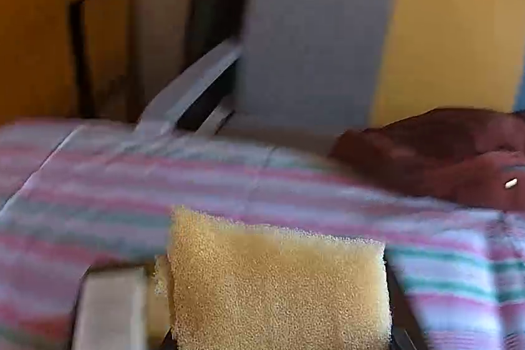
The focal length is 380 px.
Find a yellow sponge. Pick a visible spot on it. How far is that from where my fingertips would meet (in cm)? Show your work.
Where the fingertips would meet: pixel (285, 330), depth ≈ 13.1 cm
Yellow sponge: pixel (279, 326), depth ≈ 10.7 cm
Forward = object depth - fingertip depth = 10.7 - 13.1 = -2.4 cm
Right of the fingertips ≈ -0.2 cm
Down from the fingertips ≈ -0.8 cm
Total distance = sqrt(forward^2 + right^2 + down^2) = sqrt((-2.4)^2 + (-0.2)^2 + (-0.8)^2) = 2.5 cm
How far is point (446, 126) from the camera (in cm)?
56.9
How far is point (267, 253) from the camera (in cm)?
11.6
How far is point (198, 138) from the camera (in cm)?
55.7
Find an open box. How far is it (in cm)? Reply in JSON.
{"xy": [106, 331], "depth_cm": 25.7}
